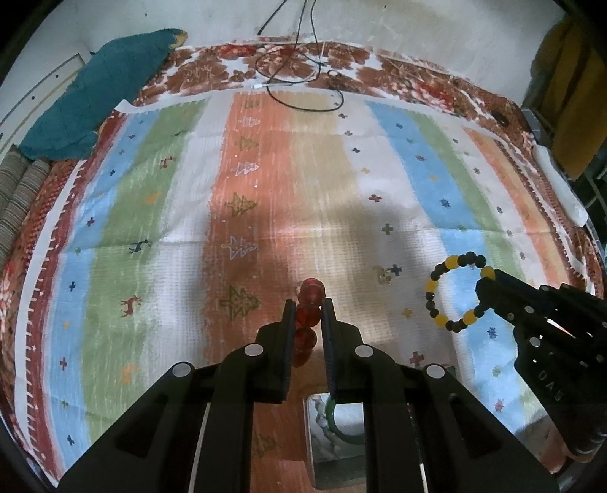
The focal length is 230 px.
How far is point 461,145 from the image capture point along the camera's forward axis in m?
0.48

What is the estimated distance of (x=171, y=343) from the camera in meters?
0.20

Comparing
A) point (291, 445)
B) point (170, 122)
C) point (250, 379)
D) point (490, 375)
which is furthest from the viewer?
point (170, 122)

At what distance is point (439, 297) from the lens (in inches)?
10.35

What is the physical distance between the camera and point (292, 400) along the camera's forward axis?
0.635 ft

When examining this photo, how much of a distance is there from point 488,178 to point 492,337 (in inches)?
15.79

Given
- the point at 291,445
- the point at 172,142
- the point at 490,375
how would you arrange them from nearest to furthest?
1. the point at 291,445
2. the point at 490,375
3. the point at 172,142

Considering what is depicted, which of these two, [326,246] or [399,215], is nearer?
[326,246]

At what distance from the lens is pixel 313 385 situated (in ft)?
0.67

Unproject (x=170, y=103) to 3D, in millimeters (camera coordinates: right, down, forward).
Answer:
(-330, -356, 432)

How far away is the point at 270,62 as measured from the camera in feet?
1.76

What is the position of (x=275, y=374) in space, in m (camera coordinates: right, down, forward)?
(-0.009, 0.042, 0.067)

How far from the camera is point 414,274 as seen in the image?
0.28m

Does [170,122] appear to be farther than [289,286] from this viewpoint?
Yes

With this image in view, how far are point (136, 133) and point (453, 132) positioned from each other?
2.639 feet

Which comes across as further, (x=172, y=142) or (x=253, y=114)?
(x=253, y=114)

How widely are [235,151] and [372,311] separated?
1.030ft

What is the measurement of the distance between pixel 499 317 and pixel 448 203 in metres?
0.21

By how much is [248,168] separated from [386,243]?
0.23 meters

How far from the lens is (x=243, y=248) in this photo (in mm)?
270

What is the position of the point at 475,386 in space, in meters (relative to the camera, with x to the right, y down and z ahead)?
(0.223, 0.181, 0.200)

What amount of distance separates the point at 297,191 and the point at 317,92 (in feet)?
1.14

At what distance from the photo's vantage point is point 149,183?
0.31 meters
